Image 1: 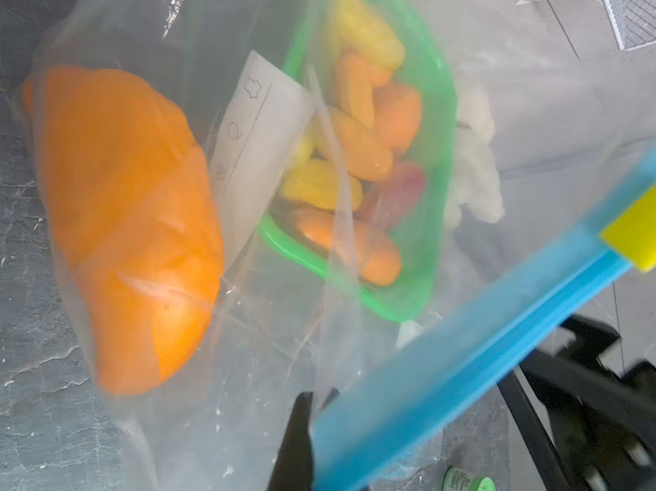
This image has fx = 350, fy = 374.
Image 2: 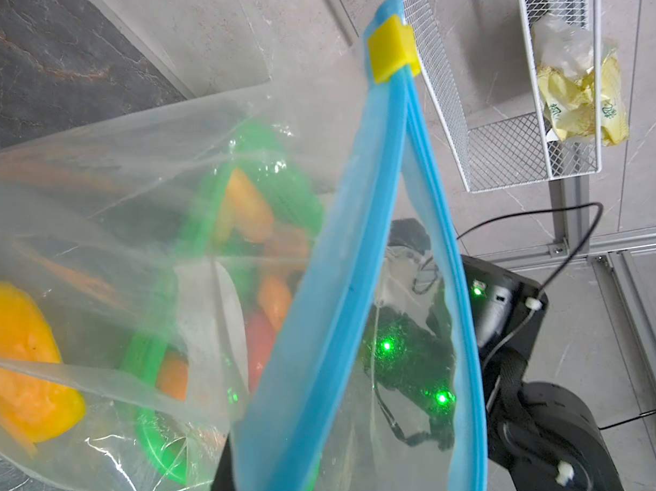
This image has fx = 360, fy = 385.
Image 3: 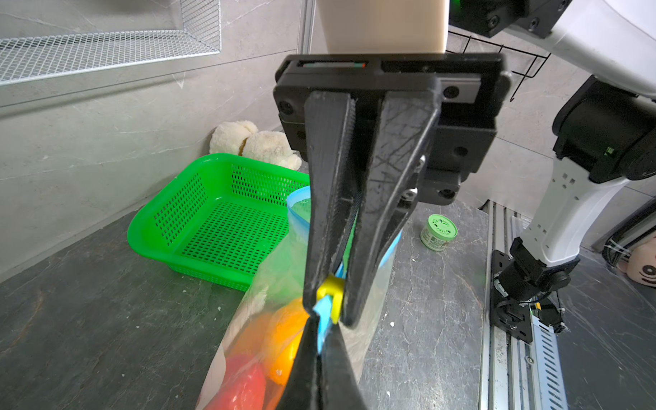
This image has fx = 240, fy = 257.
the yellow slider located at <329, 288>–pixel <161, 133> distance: 596 millimeters
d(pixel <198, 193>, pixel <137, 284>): 186 millimeters
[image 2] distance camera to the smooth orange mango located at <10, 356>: 190 millimeters
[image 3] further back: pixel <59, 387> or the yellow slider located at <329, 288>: Pixel <59, 387>
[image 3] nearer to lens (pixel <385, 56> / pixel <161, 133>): Pixel <385, 56>
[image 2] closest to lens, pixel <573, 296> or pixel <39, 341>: Pixel <39, 341>
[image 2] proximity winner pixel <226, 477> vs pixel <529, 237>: Pixel <226, 477>
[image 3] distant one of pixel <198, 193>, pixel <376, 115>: Pixel <198, 193>
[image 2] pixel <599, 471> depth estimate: 276 millimeters
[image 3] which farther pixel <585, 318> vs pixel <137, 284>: Pixel <585, 318>
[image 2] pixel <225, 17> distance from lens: 420 millimeters
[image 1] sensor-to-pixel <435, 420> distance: 77 millimeters
